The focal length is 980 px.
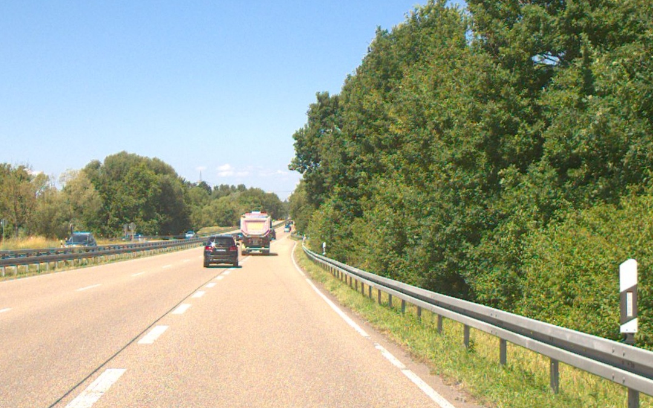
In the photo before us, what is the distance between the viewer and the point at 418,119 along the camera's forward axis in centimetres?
2449

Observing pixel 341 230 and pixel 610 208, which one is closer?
pixel 610 208

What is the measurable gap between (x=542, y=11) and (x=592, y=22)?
14.4ft

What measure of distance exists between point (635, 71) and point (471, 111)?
560cm

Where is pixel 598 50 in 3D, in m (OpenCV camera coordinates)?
(5.77, -3.10, 21.17)

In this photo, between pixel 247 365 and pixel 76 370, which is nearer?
pixel 76 370

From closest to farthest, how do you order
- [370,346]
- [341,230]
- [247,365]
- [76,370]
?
[76,370] < [247,365] < [370,346] < [341,230]

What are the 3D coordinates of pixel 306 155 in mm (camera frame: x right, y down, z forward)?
(-1673, -3775, 79983)

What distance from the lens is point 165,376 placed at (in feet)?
36.2

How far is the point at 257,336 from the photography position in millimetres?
15735

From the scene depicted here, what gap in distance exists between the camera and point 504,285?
782 inches

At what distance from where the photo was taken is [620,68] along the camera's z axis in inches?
730

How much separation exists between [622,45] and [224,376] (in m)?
10.6

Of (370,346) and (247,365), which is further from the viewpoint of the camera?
(370,346)

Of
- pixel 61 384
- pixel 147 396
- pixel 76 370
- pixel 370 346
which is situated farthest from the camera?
pixel 370 346

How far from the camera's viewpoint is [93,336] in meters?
15.5

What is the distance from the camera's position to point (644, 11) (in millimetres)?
20371

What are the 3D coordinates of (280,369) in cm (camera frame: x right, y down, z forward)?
(-56, 192, 1186)

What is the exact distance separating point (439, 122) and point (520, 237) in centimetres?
468

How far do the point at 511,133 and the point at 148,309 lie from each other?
10437mm

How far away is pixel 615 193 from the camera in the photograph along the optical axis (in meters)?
17.4

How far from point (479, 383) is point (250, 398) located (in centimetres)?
237

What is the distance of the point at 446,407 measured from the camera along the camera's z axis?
929 centimetres
